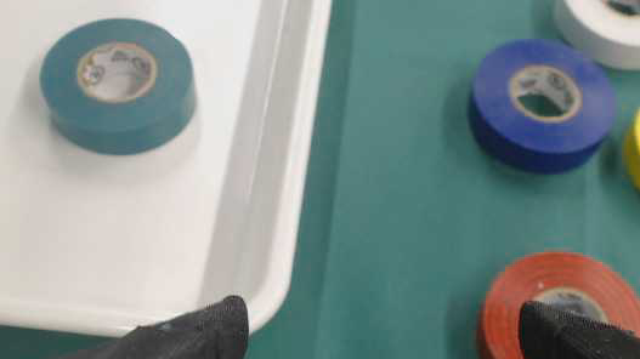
- need width of the blue tape located at 541,146
In cm, please. No need to be exact. Format: JSON
- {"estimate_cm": 7}
